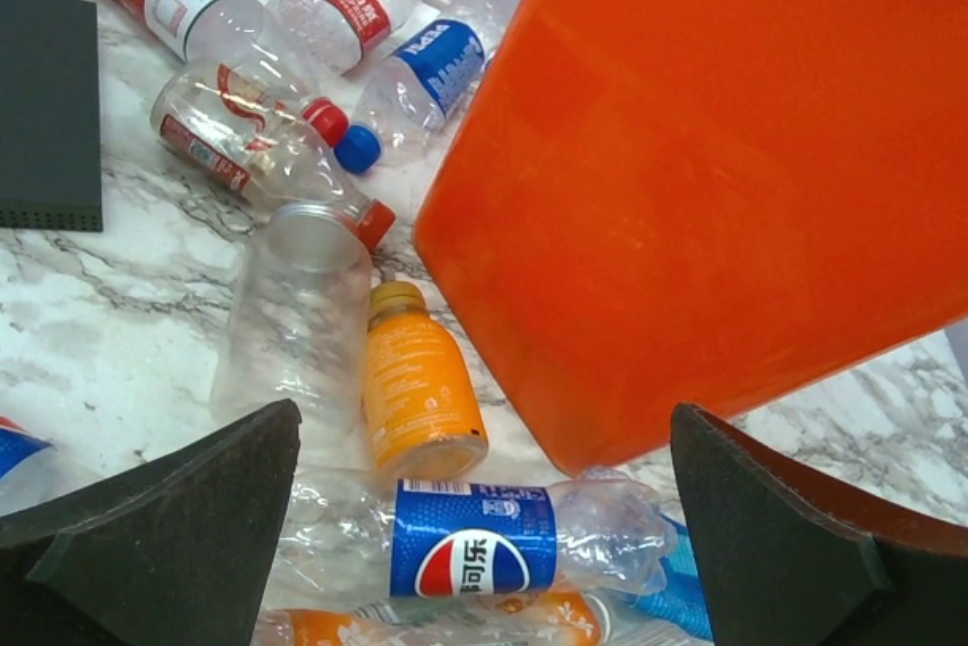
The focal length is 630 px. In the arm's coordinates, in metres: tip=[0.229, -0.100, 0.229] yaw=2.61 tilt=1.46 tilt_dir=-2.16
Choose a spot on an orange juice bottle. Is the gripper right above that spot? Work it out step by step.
Orange juice bottle: at (428, 433)
Where the gripper would land: (312, 568)
Error right in the picture: about 0.043 m
Error up in the picture: about 0.066 m
Picture right, in the arm's axes = (cos(yaw), sin(yaw)) = (cos(2.61), sin(2.61)) = (-0.862, 0.507)
Picture up, in the arm's axes = (-sin(yaw), cos(yaw)) = (-0.507, -0.862)
Move = error right * picture right + error up * picture up = 0.043 * (-0.862, 0.507) + 0.066 * (-0.507, -0.862) = (-0.071, -0.035) m
Target = tip + move = (0.229, -0.100) + (-0.071, -0.035) = (0.158, -0.135) m
Distance to move = sqrt((-0.071)^2 + (-0.035)^2) = 0.079 m
Lined up (within 0.02 m)? 0.079 >= 0.02, so no
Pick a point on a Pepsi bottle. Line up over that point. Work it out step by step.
Pepsi bottle: at (364, 541)
Where the gripper would land: (312, 568)
Error right in the picture: about 0.021 m
Error up in the picture: about 0.012 m
Picture right, in the arm's axes = (cos(yaw), sin(yaw)) = (cos(2.61), sin(2.61)) = (-0.862, 0.507)
Picture up, in the arm's axes = (-sin(yaw), cos(yaw)) = (-0.507, -0.862)
Move = error right * picture right + error up * picture up = 0.021 * (-0.862, 0.507) + 0.012 * (-0.507, -0.862) = (-0.024, 0.000) m
Target = tip + move = (0.229, -0.100) + (-0.024, 0.000) = (0.205, -0.100) m
Distance to move = sqrt((-0.024)^2 + 0.000^2) = 0.024 m
Already lined up (within 0.02 m)? 0.024 >= 0.02, so no
